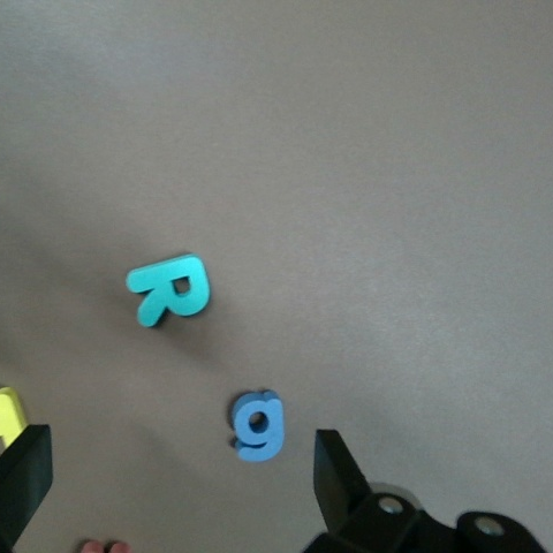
TCP approach distance the blue lowercase letter @ <257, 425>:
0.055 m
the blue lowercase letter @ <257, 425> side relative to gripper (left/right):
Right
